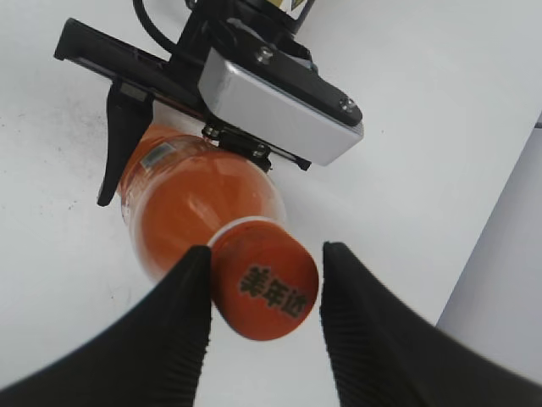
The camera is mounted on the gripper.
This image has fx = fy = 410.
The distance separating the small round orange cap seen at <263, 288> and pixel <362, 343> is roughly 31 mm.
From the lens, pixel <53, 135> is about 300 mm away.
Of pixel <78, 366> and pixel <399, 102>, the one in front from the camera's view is pixel <78, 366>.
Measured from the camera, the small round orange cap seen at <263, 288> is 105 mm away.
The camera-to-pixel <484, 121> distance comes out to 436 mm.
